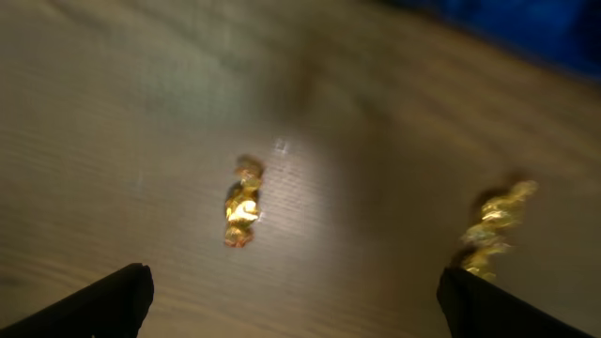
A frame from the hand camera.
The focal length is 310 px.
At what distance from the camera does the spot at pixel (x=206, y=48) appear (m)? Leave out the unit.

0.184

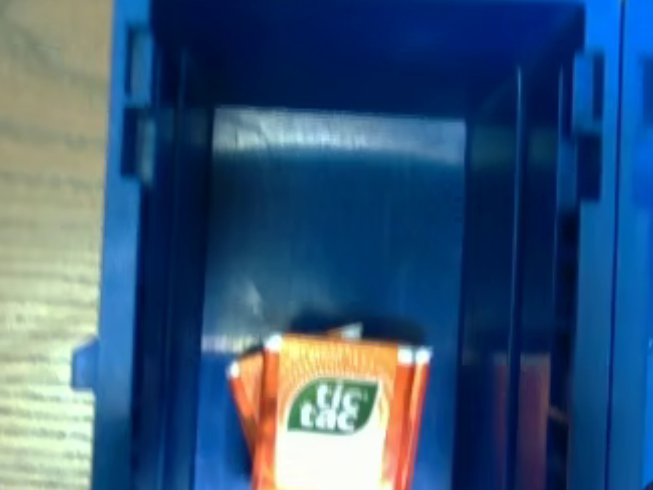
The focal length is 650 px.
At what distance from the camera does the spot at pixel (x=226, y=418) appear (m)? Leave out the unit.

0.197

